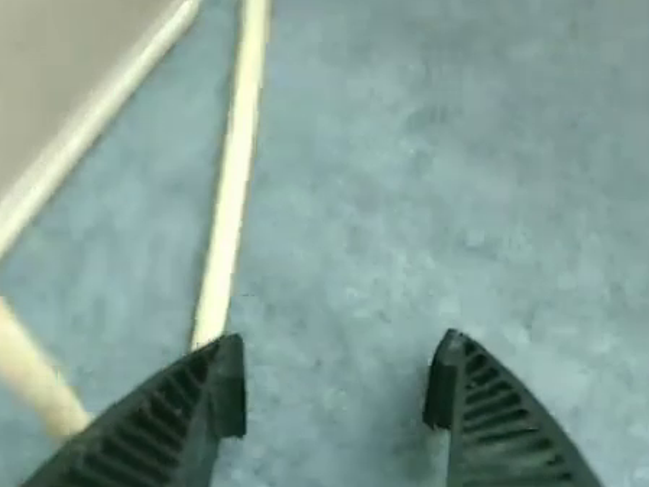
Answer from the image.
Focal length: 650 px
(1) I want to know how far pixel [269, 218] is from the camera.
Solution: Approximately 15.0 cm.
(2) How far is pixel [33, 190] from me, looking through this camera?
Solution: Approximately 14.2 cm.
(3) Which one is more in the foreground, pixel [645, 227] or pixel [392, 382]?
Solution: Pixel [392, 382].
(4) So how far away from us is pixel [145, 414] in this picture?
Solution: Approximately 10.0 cm.
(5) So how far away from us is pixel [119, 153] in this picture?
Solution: Approximately 15.1 cm.
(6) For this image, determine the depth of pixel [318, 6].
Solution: Approximately 17.2 cm.
